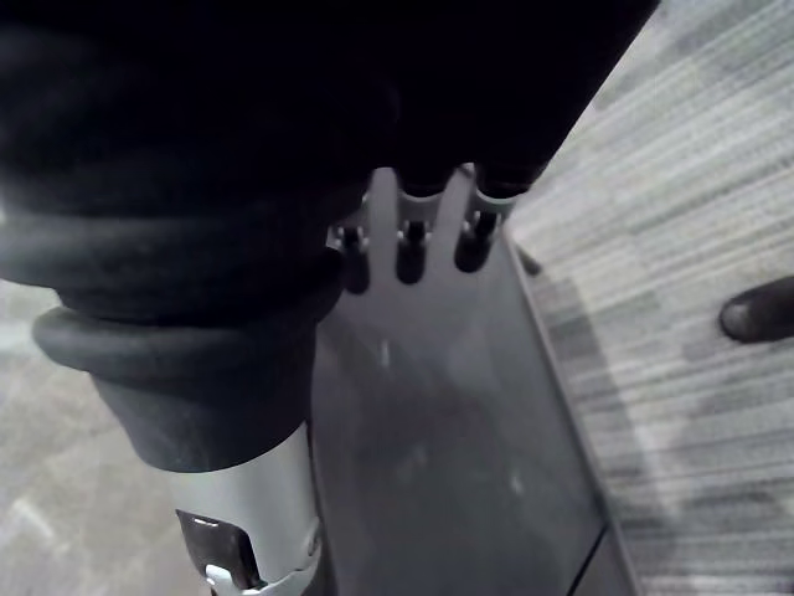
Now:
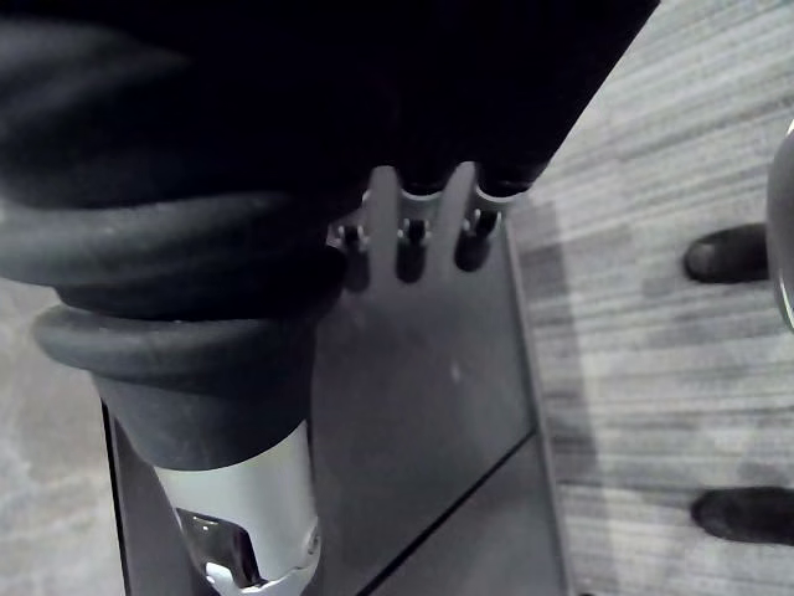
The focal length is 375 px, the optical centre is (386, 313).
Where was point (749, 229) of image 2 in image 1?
[780, 284]
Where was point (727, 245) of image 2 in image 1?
[760, 302]
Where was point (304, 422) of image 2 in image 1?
on the gripper
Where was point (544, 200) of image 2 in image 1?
[561, 277]
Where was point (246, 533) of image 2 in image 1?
on the gripper
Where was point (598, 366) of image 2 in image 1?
[655, 438]
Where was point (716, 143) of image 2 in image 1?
[723, 208]
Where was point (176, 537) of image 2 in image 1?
out of view
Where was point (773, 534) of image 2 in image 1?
out of view
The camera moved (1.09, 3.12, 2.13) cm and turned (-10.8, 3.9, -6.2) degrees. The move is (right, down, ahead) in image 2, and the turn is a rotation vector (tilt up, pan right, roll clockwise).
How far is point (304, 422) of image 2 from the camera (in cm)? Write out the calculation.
Match in image 1: it moves with the camera, so can't triangulate
Depth by eye ≈ 8.3 cm
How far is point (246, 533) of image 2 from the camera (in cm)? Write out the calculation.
Match in image 1: it moves with the camera, so can't triangulate
Depth by eye ≈ 8.6 cm
